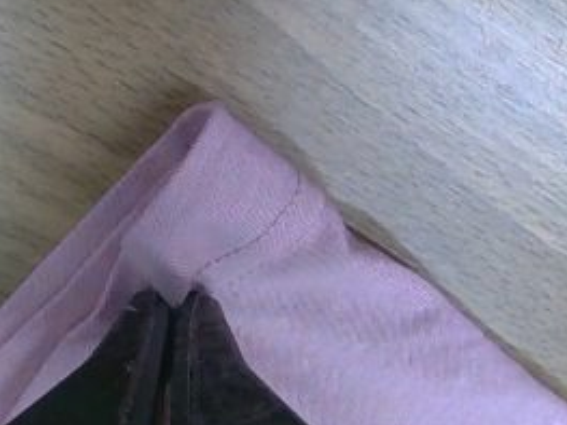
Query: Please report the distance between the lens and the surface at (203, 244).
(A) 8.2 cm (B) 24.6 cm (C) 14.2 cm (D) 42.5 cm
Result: C
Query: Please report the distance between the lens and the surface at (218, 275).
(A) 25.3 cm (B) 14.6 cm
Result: B
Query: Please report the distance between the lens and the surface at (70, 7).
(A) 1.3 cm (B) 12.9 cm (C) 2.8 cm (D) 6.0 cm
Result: B
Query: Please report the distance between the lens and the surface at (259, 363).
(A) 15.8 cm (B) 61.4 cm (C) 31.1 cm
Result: A
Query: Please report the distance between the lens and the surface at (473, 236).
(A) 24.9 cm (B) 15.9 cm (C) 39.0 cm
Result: B
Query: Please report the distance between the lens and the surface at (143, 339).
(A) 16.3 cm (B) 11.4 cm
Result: B
